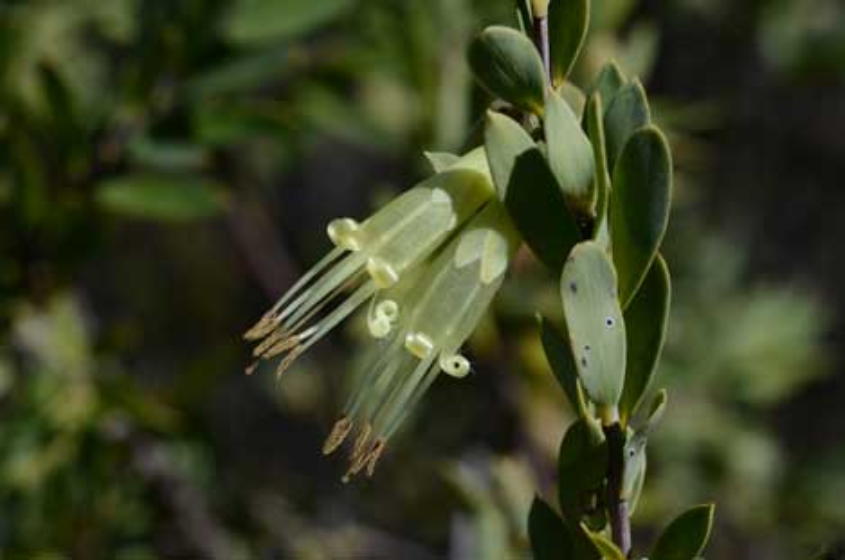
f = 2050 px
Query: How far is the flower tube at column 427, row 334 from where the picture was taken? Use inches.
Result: roughly 9 inches
